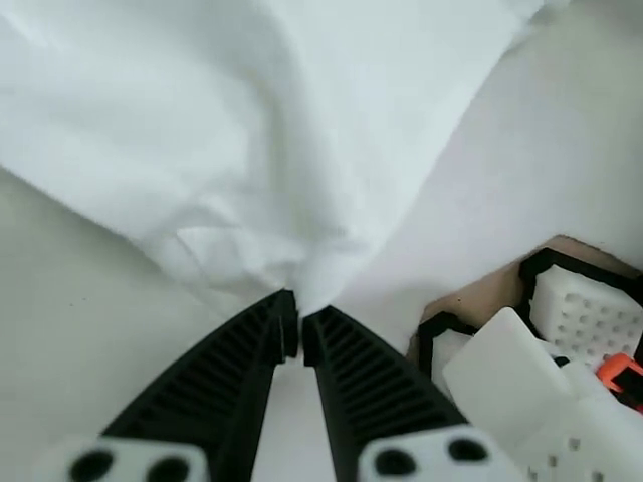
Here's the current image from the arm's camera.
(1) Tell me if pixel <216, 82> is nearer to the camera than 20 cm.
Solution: yep
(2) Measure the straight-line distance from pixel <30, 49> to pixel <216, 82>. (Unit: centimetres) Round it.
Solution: Around 5 cm.
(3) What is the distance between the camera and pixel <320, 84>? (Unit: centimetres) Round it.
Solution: It's roughly 14 cm from the lens.
